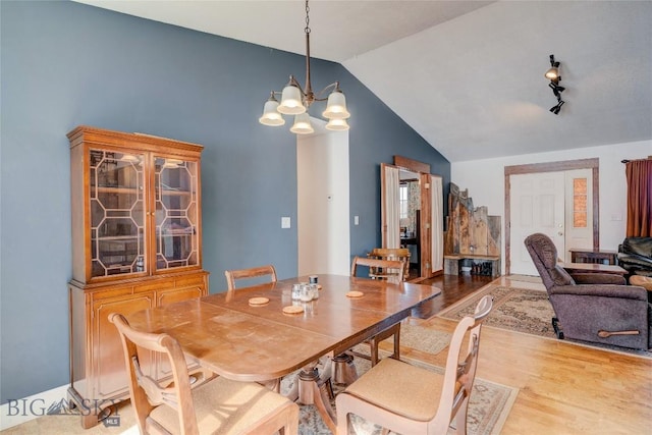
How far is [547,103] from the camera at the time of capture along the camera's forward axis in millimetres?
4840

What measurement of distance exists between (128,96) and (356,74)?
3.15 meters

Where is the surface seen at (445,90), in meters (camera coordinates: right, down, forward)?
(1.78, -1.89, 4.96)

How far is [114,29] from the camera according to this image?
97.4 inches

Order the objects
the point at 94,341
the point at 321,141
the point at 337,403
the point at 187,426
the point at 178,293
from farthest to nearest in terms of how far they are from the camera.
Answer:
the point at 321,141, the point at 178,293, the point at 94,341, the point at 337,403, the point at 187,426

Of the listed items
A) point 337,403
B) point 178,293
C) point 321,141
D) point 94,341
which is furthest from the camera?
point 321,141

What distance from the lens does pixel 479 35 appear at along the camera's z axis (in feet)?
12.7

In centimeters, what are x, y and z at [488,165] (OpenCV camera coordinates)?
(342, -109, 703)

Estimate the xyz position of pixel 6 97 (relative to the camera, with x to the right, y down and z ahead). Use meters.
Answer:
(-1.97, -0.74, 2.06)

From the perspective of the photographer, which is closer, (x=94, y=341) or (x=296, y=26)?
(x=94, y=341)

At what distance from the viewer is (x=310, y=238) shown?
16.9ft

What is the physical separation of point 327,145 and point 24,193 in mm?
3512

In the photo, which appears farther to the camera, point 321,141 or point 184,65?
point 321,141

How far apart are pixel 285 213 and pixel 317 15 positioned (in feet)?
6.34

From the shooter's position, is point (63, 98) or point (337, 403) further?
point (63, 98)

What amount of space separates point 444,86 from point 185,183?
3979mm

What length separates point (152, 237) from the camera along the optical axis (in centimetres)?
238

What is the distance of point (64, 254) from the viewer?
2.27 meters

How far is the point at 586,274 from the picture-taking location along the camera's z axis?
12.3 feet

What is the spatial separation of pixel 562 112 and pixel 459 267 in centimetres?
339

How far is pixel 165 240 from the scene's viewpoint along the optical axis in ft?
8.17

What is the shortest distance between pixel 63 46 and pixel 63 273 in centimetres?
153

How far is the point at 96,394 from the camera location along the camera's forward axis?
2.06 m
